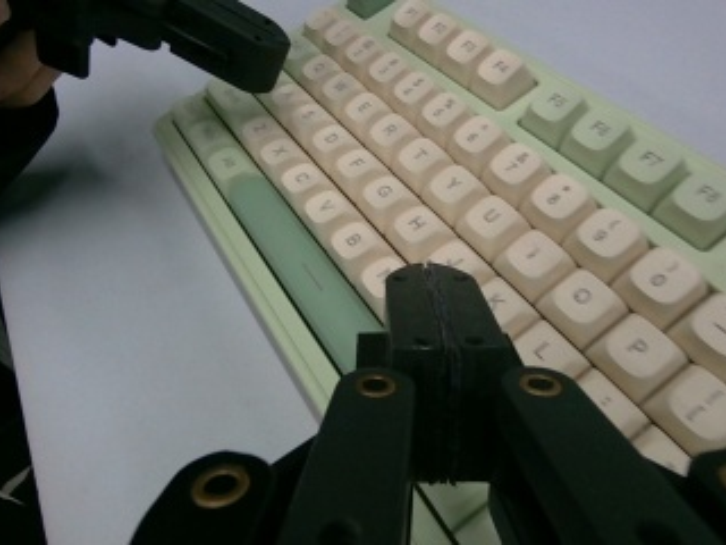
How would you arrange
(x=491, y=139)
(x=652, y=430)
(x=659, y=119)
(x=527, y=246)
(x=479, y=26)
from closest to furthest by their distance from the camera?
(x=652, y=430)
(x=527, y=246)
(x=491, y=139)
(x=659, y=119)
(x=479, y=26)

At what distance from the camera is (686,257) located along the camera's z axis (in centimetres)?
13.5

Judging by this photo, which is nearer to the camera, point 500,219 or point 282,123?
point 500,219

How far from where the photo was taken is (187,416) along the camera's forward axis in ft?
0.574

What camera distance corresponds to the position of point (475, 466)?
0.075 m

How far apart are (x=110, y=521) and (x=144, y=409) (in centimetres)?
3.6

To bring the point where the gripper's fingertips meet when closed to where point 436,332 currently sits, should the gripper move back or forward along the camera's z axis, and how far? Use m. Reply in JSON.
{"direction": "back", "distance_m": 0.031}

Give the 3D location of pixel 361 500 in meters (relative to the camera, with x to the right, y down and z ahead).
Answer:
(0.000, 0.023, 0.050)

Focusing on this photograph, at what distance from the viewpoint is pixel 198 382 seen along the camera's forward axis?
0.181m

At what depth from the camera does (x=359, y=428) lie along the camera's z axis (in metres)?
0.061

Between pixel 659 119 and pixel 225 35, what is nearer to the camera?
pixel 225 35

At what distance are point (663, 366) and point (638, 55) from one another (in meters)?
0.172

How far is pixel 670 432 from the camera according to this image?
0.375 ft

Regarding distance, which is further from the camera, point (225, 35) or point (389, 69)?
point (389, 69)

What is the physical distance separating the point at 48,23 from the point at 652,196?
20.6 centimetres

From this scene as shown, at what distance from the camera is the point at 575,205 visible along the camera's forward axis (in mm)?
145

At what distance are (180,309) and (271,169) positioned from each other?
67mm

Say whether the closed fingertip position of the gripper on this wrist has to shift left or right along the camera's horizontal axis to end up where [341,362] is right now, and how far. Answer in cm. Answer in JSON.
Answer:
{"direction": "left", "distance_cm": 2.0}

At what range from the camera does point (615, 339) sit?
125 millimetres

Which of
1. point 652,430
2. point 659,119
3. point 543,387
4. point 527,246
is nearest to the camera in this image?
point 543,387

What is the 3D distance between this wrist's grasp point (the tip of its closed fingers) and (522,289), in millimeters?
45

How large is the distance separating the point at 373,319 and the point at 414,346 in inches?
2.85

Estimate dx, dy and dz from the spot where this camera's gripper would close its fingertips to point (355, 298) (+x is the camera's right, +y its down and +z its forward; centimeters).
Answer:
(-1.6, 0.2, 4.3)

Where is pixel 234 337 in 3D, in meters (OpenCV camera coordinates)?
(-0.048, 0.024, 0.189)

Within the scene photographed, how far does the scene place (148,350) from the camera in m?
0.194

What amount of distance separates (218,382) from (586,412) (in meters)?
0.144

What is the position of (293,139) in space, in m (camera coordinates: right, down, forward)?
(-0.029, -0.055, 0.206)
